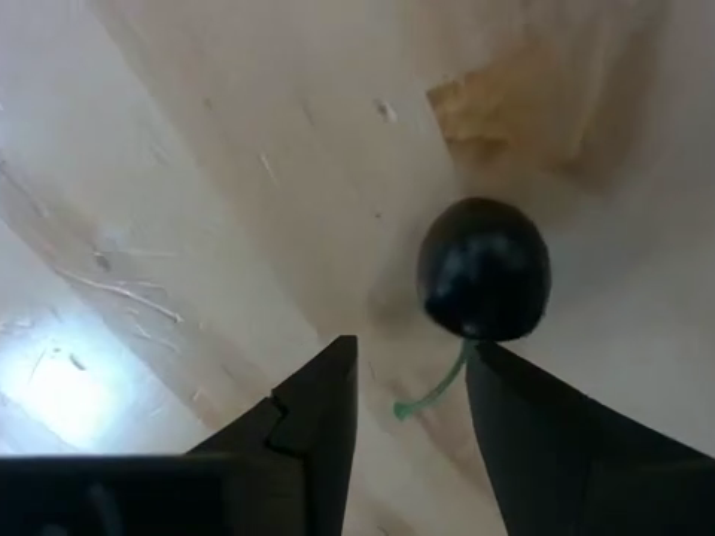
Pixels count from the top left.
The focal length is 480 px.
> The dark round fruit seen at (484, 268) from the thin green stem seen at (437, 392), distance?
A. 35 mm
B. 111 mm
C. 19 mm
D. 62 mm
D. 62 mm
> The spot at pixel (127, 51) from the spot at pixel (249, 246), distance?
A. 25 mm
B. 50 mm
B. 50 mm
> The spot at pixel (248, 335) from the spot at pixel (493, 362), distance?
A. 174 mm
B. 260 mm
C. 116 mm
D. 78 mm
D. 78 mm
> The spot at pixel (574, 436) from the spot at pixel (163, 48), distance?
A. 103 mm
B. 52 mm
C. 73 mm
A. 103 mm
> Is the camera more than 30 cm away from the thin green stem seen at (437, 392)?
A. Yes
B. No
B. No
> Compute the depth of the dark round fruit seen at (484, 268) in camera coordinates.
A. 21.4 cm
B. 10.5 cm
B. 10.5 cm
